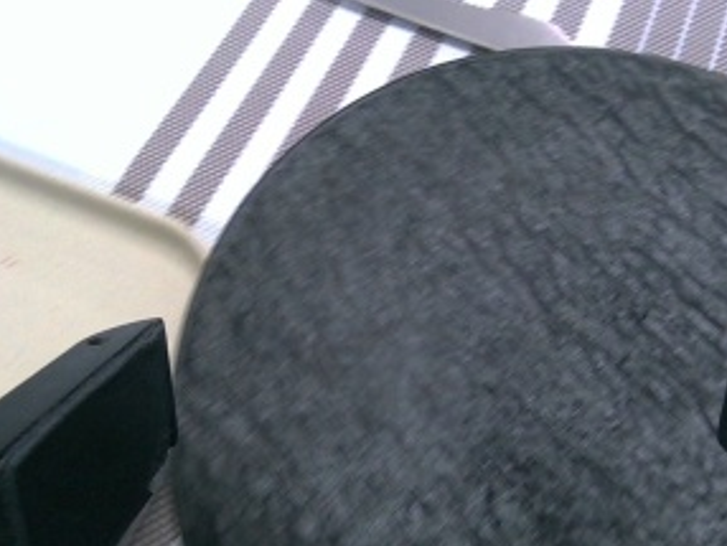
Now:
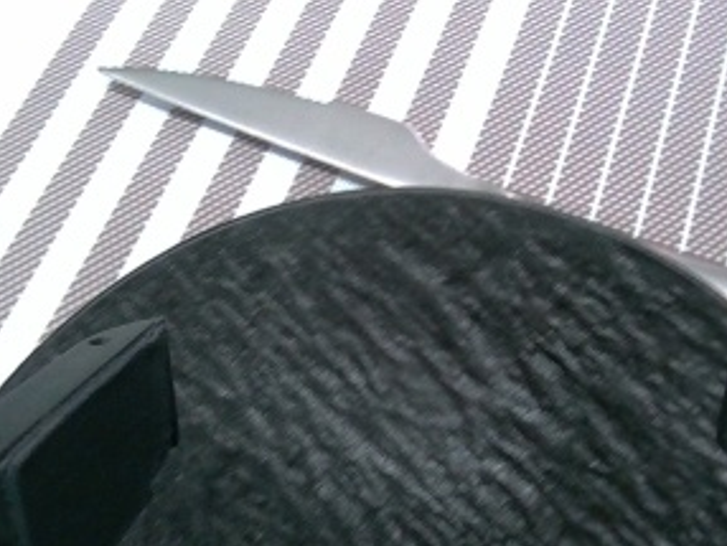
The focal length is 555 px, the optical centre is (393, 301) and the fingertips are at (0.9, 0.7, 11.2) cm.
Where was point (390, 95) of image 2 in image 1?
[537, 2]
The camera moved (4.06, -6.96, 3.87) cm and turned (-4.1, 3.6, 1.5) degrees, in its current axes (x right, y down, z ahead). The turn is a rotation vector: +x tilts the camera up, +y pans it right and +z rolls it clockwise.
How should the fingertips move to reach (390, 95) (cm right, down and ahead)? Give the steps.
Same point in image 1: (537, 2)
Lens distortion: small
Without the rotation = (537, 2) rotated by (4.1, -3.6, -1.5) degrees = (497, -50)
Parallax in y = -50 − 95 = -145 px
Pixels from centre = -50 − 301 = -351 px
Depth = (focal length × move down − pixels from centre × move ahead) ÷ parallax = (555 × (-6.96) − (-351) × 3.87) ÷ (-145) = (-3862.8 − (-1358.37)) ÷ (-145) = -2504.43 ÷ (-145) = 17.3 cm
Right of the camera = (x − centre x) × depth ÷ focal length = (390 − 393) × 17.3 ÷ 555 = -0.1 cm
Down from the camera = (y − centre y) × depth ÷ focal length = (95 − 301) × 17.3 ÷ 555 = -6.4 cm
Offset = (right, down, depth) − fingertips = (-0.1, -6.4, 17.3) − (0.9, 0.7, 11.2) = (-1.0, -7.1, 6.1) cm
Between the fingers? no
